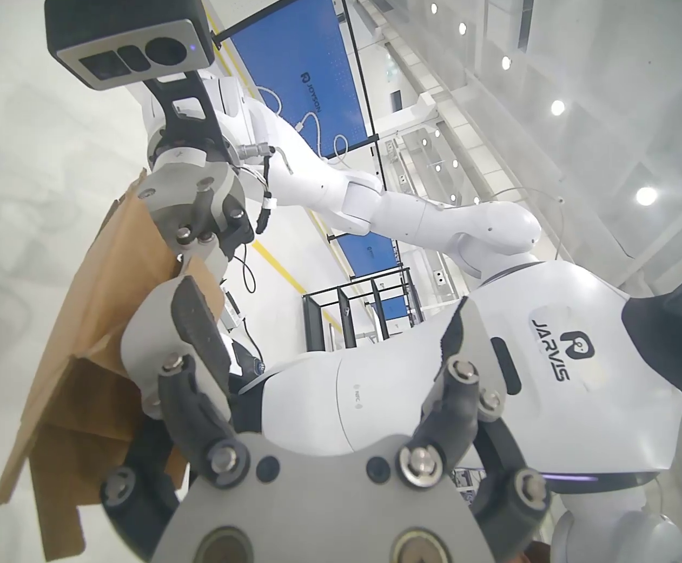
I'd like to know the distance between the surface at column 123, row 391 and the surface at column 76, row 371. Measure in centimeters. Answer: Roughly 1.9 cm.
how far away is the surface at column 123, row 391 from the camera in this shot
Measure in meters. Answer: Roughly 0.082 m.
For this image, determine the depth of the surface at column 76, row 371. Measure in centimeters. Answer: Roughly 6.8 cm.
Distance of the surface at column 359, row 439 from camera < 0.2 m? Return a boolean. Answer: False
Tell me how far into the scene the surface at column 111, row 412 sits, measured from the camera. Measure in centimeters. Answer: Roughly 7.6 cm.
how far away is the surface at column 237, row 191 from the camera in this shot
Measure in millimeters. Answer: Roughly 177 mm.
